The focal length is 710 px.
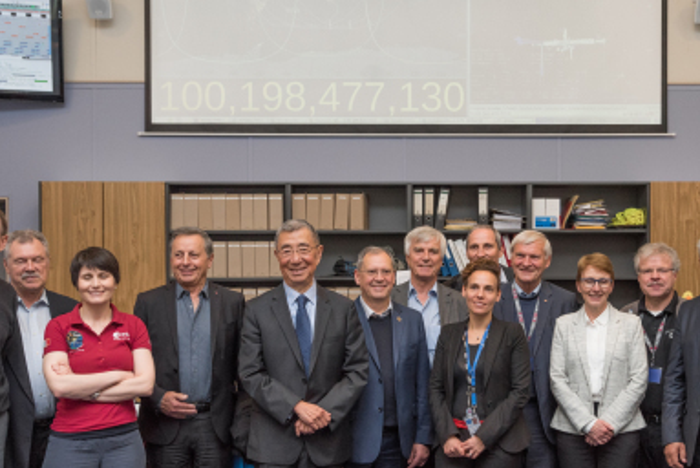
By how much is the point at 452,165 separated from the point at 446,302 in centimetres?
255

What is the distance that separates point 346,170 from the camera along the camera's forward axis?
5.87 m

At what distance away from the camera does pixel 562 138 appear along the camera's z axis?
5713 millimetres

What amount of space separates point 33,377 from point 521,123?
402 centimetres

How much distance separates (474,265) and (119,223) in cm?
351

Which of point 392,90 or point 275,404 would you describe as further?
point 392,90

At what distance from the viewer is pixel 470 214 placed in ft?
19.2

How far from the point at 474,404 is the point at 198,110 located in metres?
3.86

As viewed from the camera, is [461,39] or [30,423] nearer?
[30,423]

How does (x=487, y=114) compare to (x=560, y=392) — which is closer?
(x=560, y=392)

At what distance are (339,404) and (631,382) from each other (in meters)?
1.30

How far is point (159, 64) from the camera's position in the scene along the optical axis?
5992 millimetres

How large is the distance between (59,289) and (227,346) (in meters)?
3.00

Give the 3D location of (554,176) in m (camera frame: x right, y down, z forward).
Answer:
(1.67, -0.47, 5.70)

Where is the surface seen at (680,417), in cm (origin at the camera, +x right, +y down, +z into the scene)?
(148, 82, 300)

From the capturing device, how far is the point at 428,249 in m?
3.39

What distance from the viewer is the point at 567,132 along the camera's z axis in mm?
5684

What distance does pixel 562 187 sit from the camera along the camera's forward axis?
5763mm

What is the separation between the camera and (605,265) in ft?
10.2

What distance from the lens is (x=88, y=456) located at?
2715 mm

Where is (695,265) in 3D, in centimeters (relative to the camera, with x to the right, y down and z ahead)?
(265, 24, 520)
